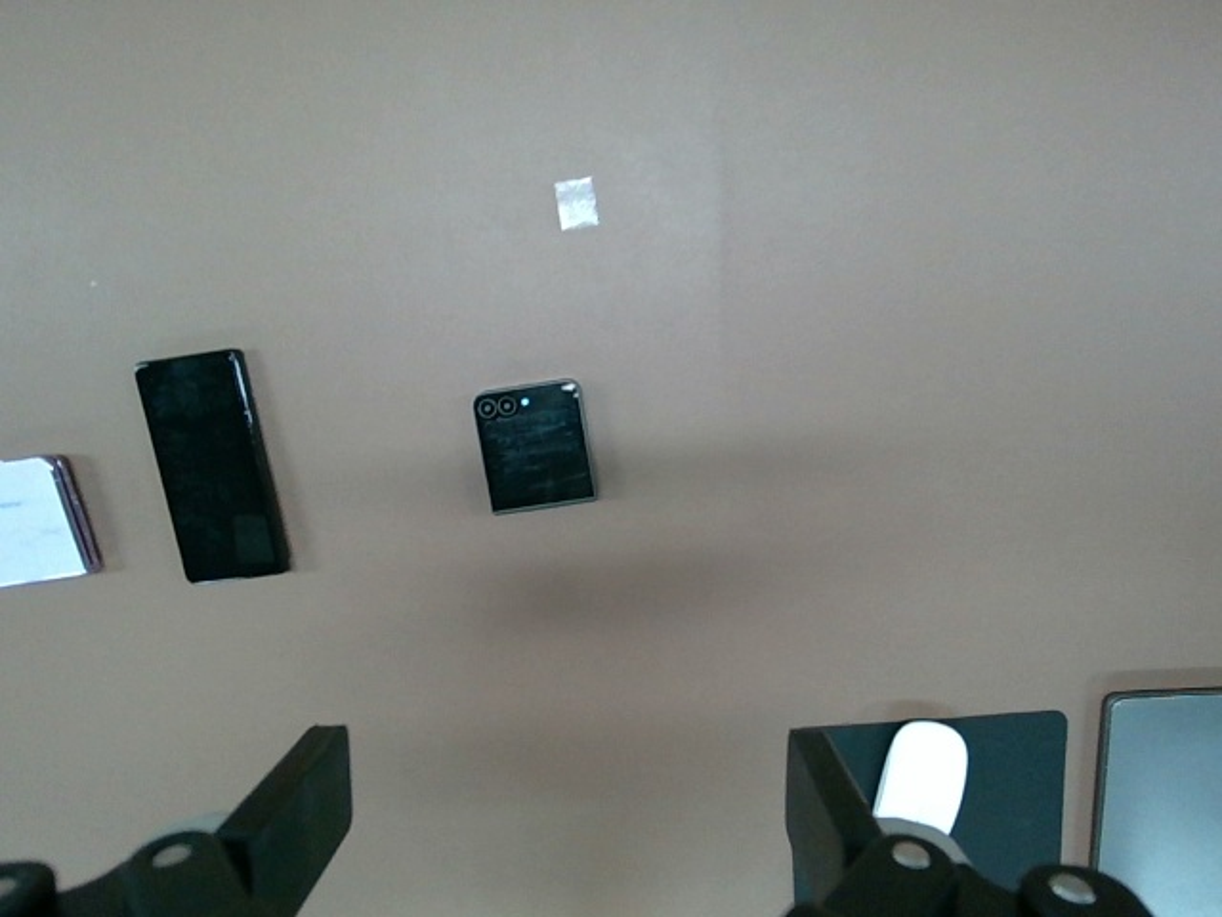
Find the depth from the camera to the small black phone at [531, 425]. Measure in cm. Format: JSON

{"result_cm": 50.2}

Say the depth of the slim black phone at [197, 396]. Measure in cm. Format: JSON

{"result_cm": 49.8}

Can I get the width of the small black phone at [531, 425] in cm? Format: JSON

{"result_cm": 6.9}

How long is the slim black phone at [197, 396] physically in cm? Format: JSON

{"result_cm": 15.9}

